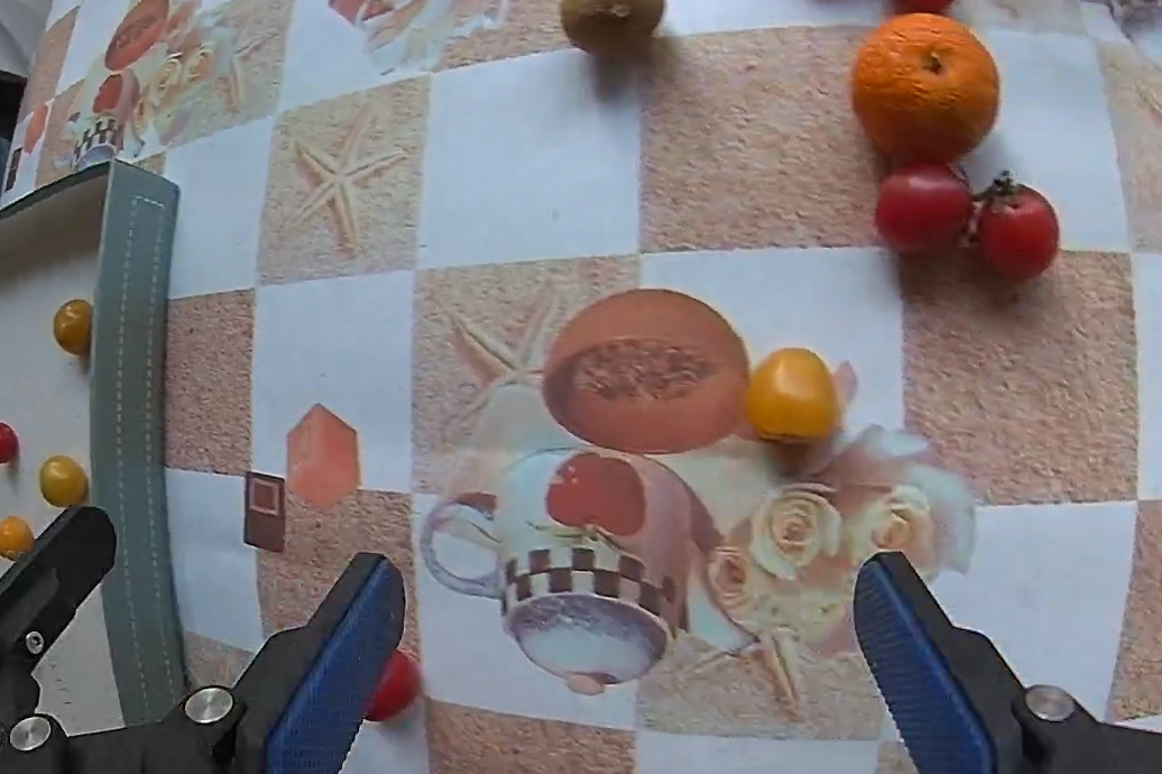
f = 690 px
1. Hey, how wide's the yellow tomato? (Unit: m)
0.021 m
